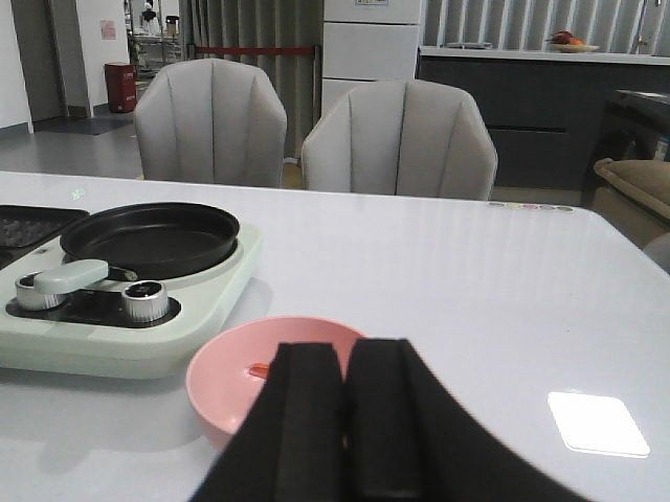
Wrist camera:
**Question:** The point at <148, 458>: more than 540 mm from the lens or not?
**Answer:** No

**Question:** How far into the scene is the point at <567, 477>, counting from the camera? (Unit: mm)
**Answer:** 340 mm

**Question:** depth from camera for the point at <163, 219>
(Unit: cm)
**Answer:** 57.2 cm

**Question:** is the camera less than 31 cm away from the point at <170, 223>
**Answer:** No

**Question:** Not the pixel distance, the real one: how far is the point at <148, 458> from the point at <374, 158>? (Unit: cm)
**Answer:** 107.3 cm

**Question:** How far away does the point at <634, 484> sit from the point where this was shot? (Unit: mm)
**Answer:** 335 mm

